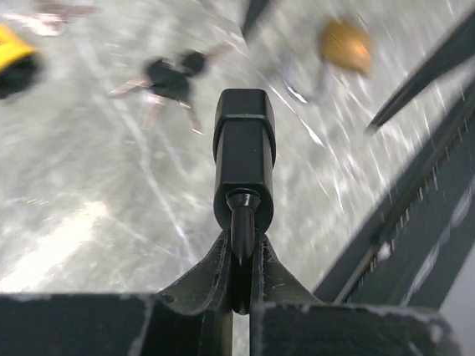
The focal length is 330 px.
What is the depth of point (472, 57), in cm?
13.8
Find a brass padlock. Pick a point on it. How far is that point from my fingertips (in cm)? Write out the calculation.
Where the fingertips would meet: at (248, 241), depth: about 14.9 cm
Brass padlock: at (347, 45), depth: about 39.0 cm
Ahead = object depth - fingertip depth = 39.0 - 14.9 = 24.1 cm
Right of the fingertips: about 10.9 cm
Down from the fingertips: about -20.6 cm
Straight-line distance = sqrt(ahead^2 + right^2 + down^2) = sqrt(24.1^2 + 10.9^2 + (-20.6)^2) = 33.5 cm
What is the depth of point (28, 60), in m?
0.264
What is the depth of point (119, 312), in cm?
3.5
